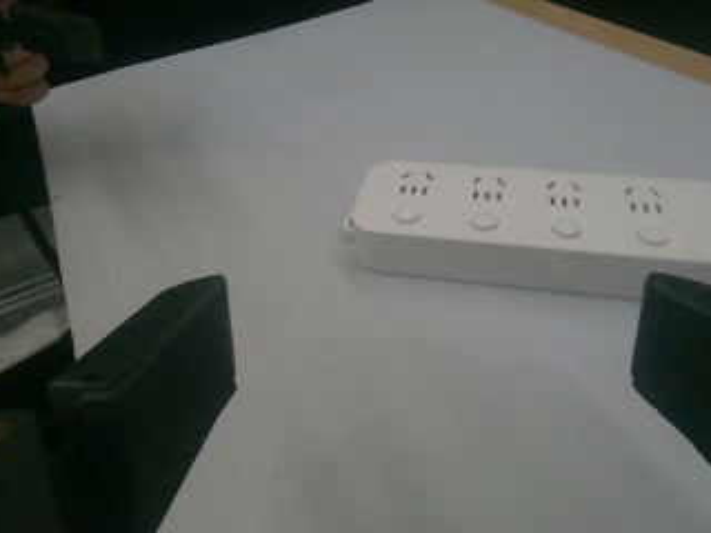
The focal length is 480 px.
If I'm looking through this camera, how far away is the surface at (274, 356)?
0.246 metres

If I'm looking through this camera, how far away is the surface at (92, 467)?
0.061 metres

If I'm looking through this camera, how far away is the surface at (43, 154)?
0.411 metres

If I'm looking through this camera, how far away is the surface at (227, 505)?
0.197 metres

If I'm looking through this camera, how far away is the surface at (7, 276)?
1.335 metres

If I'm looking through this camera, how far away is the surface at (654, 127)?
0.354 metres

